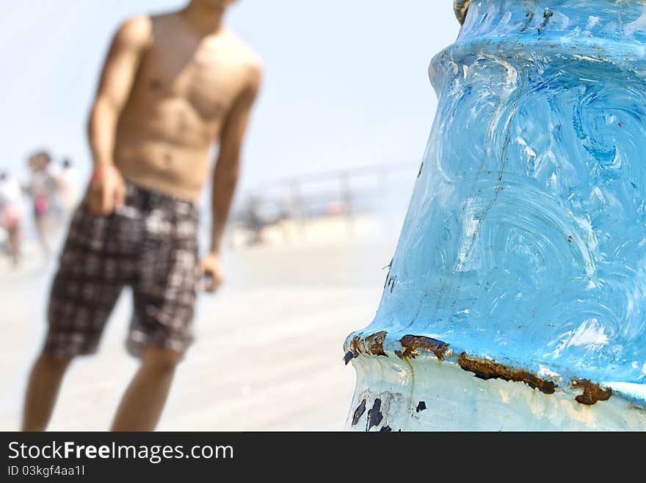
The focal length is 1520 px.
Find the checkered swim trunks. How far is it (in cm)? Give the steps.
Location: (121, 263)
Edge pixels: (56, 354), (191, 203)
Apparent span = √((191 - 56)² + (354 - 203)²) = 203 px
Physical span ≈ 60.0 cm
Depth = focal length · physical span / apparent span = 1520 · 60.0 / 203 = 449.3 cm
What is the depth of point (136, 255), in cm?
450.6
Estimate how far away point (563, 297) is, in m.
2.590
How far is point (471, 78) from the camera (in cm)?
270.2
